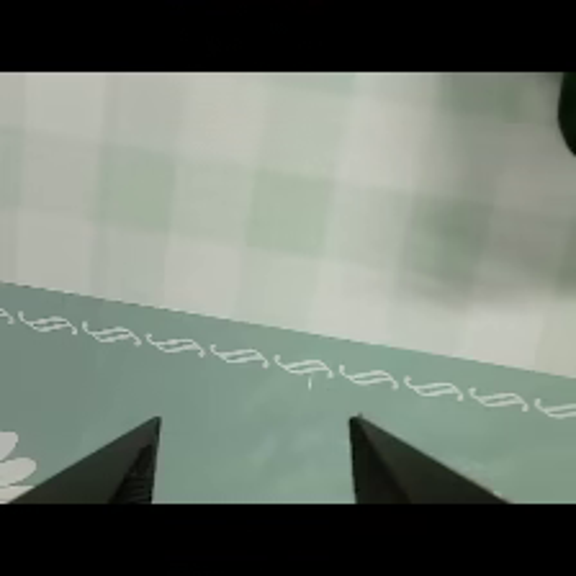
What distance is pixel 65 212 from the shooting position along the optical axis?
1.041 ft

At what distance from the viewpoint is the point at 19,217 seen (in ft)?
1.047

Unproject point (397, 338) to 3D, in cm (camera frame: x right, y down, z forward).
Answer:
(8.2, 1.0, 32.8)

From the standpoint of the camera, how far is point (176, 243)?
319mm

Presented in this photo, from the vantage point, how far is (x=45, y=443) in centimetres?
35.6

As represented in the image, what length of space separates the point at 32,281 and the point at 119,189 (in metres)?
0.073

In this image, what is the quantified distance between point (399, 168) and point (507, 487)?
196 mm

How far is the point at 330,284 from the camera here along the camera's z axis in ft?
1.055

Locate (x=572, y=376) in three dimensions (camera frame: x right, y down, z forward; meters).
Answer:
(0.179, 0.032, 0.330)

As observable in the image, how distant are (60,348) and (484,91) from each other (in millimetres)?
263

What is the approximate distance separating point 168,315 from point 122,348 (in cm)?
3.4

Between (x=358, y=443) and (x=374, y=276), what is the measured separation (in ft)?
0.501

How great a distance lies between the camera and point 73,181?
0.313 meters

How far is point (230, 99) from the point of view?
0.298m

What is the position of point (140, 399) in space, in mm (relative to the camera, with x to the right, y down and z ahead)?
(-64, 47, 345)

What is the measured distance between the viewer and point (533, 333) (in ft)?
1.064

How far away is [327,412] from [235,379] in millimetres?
57

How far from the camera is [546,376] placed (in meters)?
0.330
